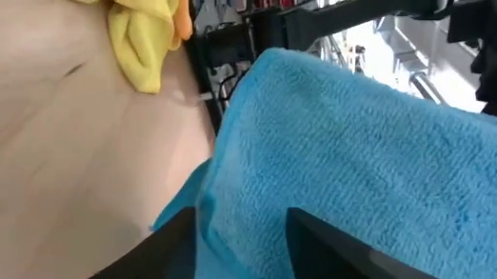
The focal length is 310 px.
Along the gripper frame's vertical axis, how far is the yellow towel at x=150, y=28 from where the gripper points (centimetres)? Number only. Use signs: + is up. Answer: 8
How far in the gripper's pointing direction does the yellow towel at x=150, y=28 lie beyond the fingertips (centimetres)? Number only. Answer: 20
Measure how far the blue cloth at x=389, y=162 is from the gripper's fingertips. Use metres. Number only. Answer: 0.06
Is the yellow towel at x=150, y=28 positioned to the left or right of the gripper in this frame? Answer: left
